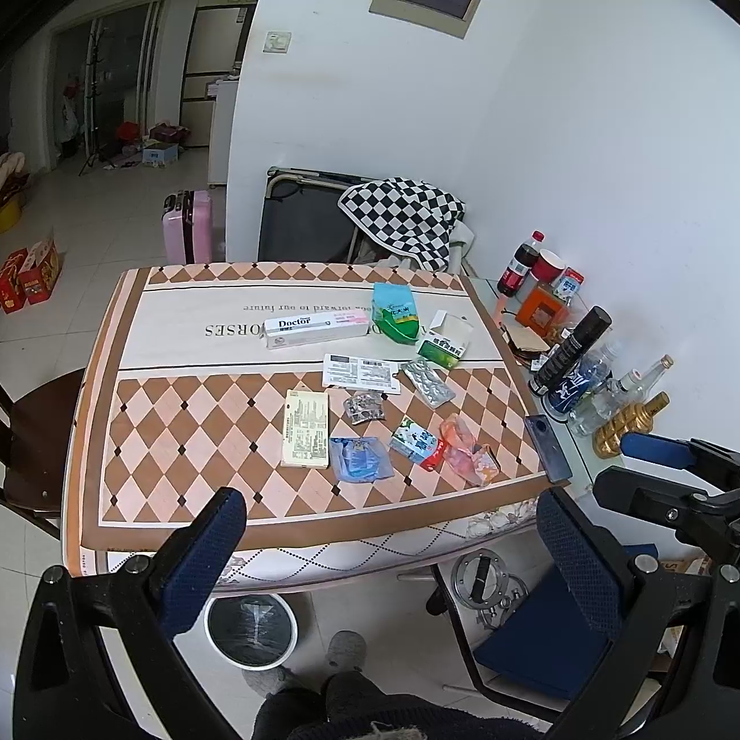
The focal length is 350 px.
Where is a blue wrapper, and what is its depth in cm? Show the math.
Location: (359, 460)
Edges: (330, 460), (389, 459)
Size in pixels = √((389 - 330)² + (460 - 459)²) = 59 px
True size ≈ 9.4 cm
Distance from the camera = focal length × true size / size in pixels = 350 × 9.4 / 59 = 55.8 cm
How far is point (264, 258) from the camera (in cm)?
141.8
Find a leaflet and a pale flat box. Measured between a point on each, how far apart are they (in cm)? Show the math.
Leaflet: pixel (361, 372), depth ≈ 65.6 cm
Pale flat box: pixel (305, 427), depth ≈ 54.9 cm
Offset across the image ≈ 12.4 cm
Depth offset = 65.6 - 54.9 = 10.7 cm
Total distance = √(offset across the image² + depth offset²) = √(12.4² + 10.7²) = 16.4 cm
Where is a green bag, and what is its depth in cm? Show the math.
Location: (395, 313)
Edges: (372, 313), (417, 314)
Size in pixels = √((417 - 372)² + (314 - 313)²) = 45 px
True size ≈ 9.7 cm
Distance from the camera = focal length × true size / size in pixels = 350 × 9.7 / 45 = 75.4 cm
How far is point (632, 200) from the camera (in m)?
0.601
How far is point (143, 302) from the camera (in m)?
0.606
